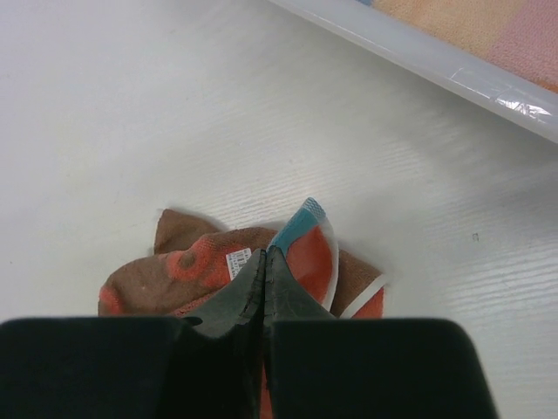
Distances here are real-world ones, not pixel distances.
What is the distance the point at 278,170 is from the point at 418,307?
13.5 cm

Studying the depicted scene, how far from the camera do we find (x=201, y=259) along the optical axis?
0.715 feet

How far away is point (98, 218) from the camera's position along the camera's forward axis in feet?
1.005

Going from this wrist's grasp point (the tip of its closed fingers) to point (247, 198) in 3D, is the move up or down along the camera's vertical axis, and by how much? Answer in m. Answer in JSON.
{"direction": "up", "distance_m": 0.029}

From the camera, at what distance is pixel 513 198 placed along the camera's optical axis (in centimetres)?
21.0

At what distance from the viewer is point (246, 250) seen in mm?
216

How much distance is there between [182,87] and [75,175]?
0.437 ft

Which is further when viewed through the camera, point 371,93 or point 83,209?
point 83,209

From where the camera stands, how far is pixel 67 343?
33 millimetres

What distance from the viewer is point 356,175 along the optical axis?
0.780 ft

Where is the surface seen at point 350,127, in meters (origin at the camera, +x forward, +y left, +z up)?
(0.237, -0.048, 0.058)

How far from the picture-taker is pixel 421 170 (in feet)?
0.739

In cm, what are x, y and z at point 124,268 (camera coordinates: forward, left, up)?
(25.8, 11.8, -4.2)

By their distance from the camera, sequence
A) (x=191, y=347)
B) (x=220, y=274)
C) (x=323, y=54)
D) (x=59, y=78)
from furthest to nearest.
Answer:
(x=59, y=78), (x=323, y=54), (x=220, y=274), (x=191, y=347)

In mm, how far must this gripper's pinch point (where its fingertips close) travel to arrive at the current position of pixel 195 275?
89

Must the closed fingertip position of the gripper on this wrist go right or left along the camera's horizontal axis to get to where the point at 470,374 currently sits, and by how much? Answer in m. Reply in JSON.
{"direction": "right", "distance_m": 0.022}

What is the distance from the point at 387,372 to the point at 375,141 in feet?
0.716

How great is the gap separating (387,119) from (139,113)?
0.200 meters

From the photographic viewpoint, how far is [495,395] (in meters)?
0.219

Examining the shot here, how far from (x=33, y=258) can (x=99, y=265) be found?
0.082 metres

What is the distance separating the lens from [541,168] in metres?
0.205

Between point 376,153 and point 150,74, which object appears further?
point 150,74

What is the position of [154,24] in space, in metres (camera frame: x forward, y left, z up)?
(0.278, 0.103, 0.152)

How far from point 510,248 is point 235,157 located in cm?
19.5

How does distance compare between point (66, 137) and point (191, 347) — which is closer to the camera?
point (191, 347)

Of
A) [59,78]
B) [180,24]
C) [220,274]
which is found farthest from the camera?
[59,78]

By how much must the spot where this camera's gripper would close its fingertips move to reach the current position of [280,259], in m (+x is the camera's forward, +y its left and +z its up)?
(-0.023, -0.005, 0.002)
